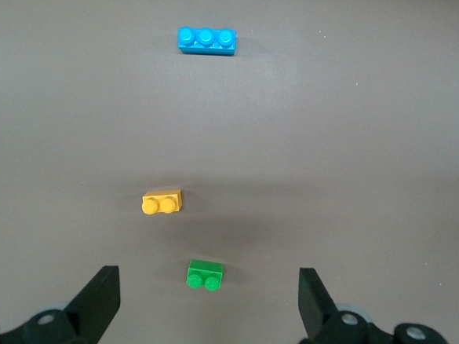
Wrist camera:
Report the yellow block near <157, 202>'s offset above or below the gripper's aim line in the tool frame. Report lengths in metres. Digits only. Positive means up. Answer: -0.045
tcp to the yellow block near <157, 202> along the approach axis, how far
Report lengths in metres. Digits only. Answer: 0.361
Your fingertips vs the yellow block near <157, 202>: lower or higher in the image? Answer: lower
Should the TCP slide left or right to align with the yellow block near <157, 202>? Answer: left
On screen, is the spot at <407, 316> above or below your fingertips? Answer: below
